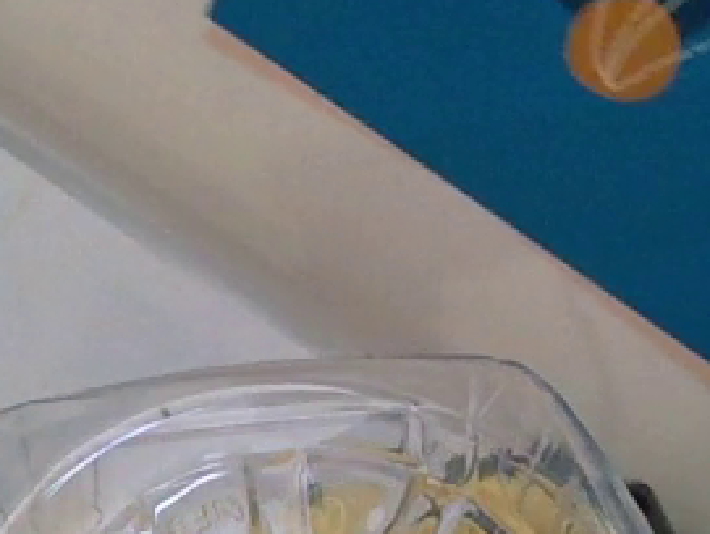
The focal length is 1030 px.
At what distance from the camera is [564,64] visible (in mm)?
594

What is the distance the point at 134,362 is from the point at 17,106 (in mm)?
255

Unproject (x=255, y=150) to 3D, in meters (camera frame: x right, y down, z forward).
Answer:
(-0.067, -0.078, 0.705)

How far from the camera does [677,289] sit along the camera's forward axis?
2.078 feet

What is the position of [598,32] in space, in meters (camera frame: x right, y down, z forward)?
(0.134, -0.128, 0.579)

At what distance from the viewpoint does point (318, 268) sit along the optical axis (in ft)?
2.40

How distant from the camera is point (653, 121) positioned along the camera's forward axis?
0.59 metres

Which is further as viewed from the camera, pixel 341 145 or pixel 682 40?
pixel 341 145

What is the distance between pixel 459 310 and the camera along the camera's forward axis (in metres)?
0.70

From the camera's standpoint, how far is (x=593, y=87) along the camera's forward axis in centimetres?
59.4

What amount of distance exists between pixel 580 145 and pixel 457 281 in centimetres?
13.1

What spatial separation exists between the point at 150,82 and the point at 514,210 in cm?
26.3

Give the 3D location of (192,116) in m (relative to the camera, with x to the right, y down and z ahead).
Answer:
(-0.111, -0.101, 0.712)

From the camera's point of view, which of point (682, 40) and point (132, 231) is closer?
point (682, 40)

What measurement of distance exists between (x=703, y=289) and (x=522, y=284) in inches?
4.43

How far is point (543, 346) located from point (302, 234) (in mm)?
183

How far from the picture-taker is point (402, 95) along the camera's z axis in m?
0.64

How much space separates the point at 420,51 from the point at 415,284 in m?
0.16

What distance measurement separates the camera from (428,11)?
61.2cm

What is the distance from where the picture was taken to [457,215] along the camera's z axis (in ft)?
2.20
